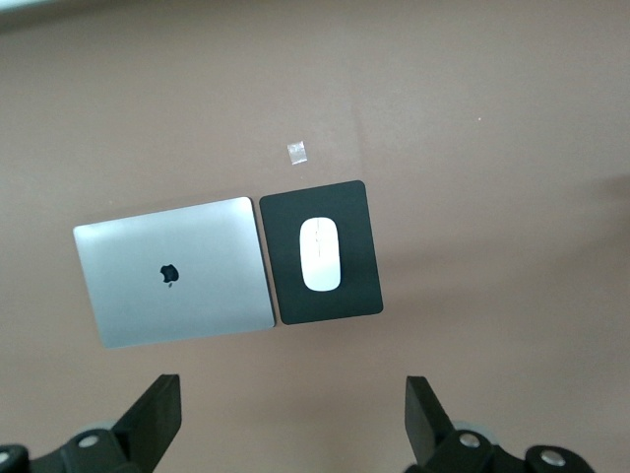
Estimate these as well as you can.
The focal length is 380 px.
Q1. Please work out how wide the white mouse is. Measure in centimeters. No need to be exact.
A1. ~6cm

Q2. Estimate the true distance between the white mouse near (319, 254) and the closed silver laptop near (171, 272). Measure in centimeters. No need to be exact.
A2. ~24cm

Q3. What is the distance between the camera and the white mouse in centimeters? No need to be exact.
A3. ~57cm

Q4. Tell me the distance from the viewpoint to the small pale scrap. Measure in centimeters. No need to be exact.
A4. ~57cm

